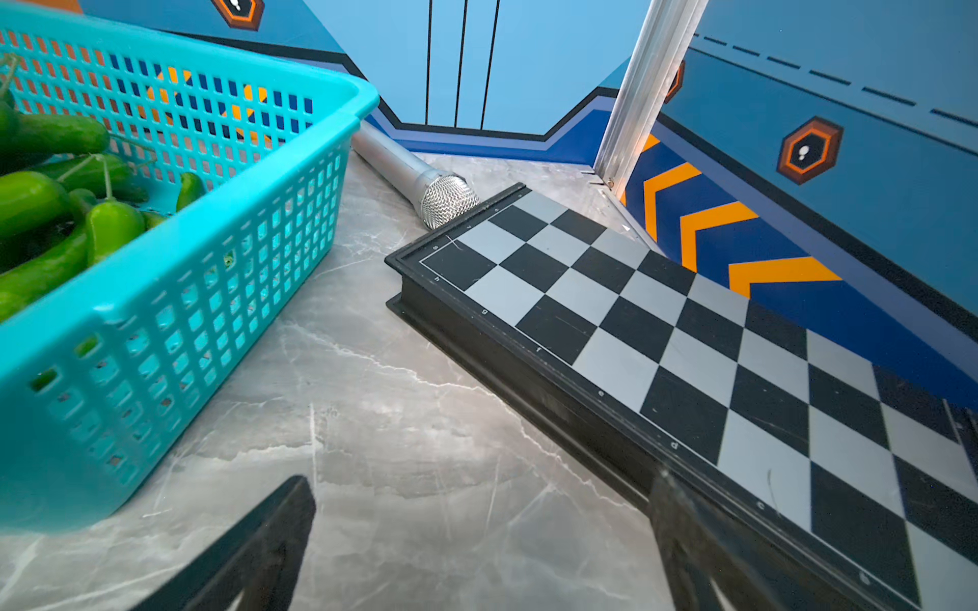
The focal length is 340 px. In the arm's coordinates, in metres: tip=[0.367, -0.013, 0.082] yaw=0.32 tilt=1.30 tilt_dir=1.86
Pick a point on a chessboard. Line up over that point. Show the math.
Chessboard: at (661, 328)
Going straight down, the gripper lands at: (457, 566)
Offset right in the image ≈ 0.113 m
Offset up in the image ≈ 0.106 m
Image right, in the arm's axes = (cos(yaw), sin(yaw)) = (cos(0.32), sin(0.32)) = (0.949, 0.315)
Image up, in the arm's axes = (-sin(yaw), cos(yaw)) = (-0.315, 0.949)
Move = offset right × image right + offset up × image up = 0.113 × (0.949, 0.315) + 0.106 × (-0.315, 0.949) = (0.074, 0.136) m
Goal = tip + move = (0.367, -0.013) + (0.074, 0.136) = (0.441, 0.123) m
Length of the move = √(0.074² + 0.136²) = 0.155 m
Already lined up (within 0.02 m)? 0.155 ≥ 0.02, so no
